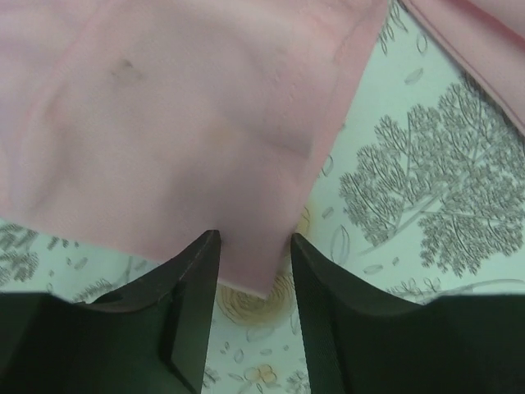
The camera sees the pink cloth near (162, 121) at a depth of 5 inches.
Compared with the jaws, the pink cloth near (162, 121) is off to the left.
